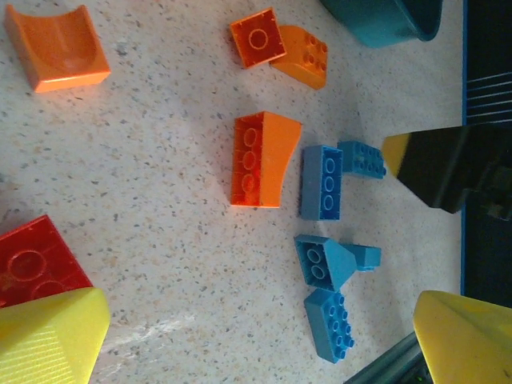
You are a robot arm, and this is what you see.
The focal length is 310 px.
Q: gripper has to go right for the red brick at <36, 264>?
A: No
Q: What distance along the pointing axis separates the jaws from the red brick at <36, 264> (mm)? Leave out the unit.
A: 33
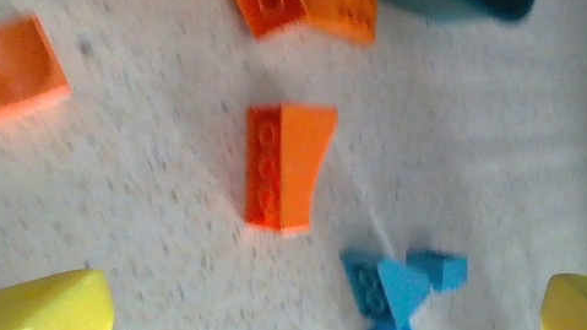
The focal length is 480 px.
Q: gripper has to go right for the tall orange wedge-shaped plastic brick at <283, 167>?
A: No
Q: What distance along the pointing axis separates the jaws from the tall orange wedge-shaped plastic brick at <283, 167> (mm)? Leave out the unit.
A: 130
